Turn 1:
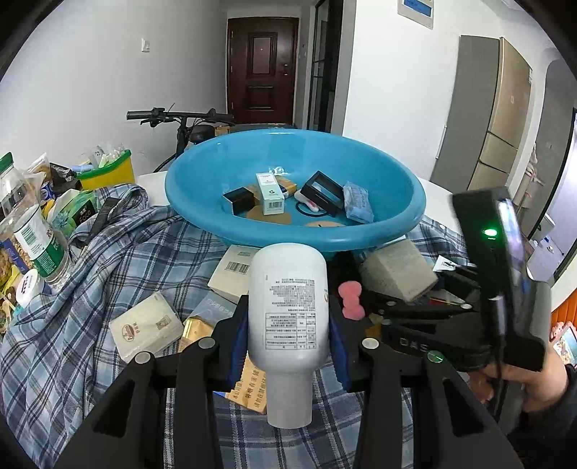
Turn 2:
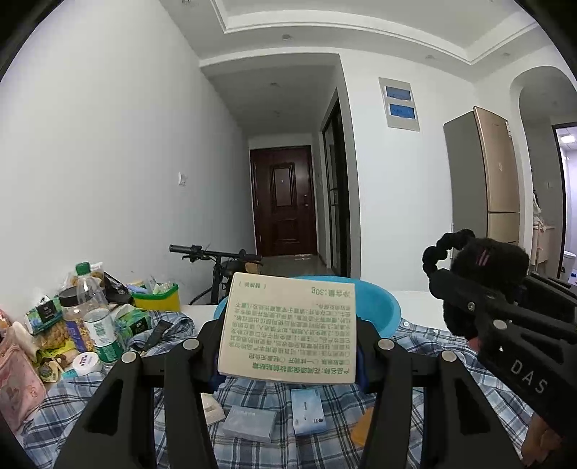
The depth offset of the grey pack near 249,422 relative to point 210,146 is -67.9in.
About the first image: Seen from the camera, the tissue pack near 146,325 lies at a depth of 6.8in.
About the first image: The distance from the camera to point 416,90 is 46.2in.
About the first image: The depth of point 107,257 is 8.5in.
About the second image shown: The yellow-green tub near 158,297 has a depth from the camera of 19.8in.
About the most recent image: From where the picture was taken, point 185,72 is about 47.0in away.
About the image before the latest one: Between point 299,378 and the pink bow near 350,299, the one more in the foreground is point 299,378.
